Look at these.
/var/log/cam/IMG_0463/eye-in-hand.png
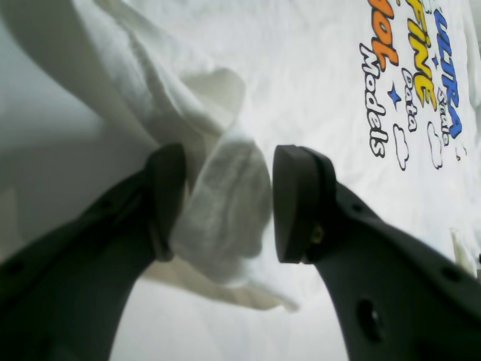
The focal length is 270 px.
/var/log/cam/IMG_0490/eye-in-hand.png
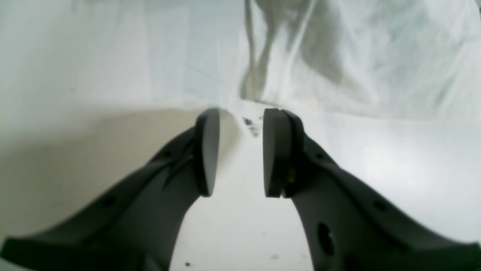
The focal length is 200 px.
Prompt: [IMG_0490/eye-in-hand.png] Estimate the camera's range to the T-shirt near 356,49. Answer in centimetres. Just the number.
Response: 15.3

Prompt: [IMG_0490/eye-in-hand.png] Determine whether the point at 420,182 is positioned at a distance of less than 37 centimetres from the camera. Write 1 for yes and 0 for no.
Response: 1

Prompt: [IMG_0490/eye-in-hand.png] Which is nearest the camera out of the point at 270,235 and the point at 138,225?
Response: point at 138,225

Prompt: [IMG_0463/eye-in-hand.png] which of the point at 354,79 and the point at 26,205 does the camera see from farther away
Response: point at 354,79

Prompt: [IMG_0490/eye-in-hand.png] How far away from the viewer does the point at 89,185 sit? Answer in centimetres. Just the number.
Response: 12.3

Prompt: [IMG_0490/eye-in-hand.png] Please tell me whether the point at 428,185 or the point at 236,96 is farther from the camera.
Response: point at 428,185

